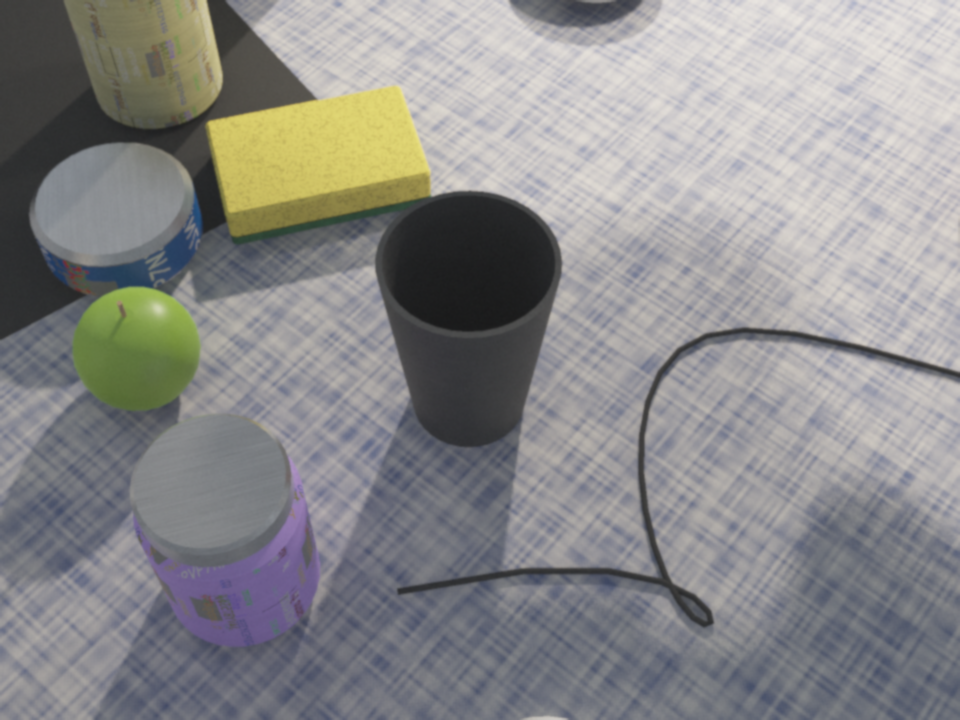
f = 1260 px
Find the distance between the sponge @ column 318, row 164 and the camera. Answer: 683 millimeters
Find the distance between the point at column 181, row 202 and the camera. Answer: 655 millimeters
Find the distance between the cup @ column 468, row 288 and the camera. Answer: 606 millimeters
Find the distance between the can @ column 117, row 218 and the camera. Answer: 649 millimeters
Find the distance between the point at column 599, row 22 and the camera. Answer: 787 millimeters
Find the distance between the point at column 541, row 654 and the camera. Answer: 557 millimeters
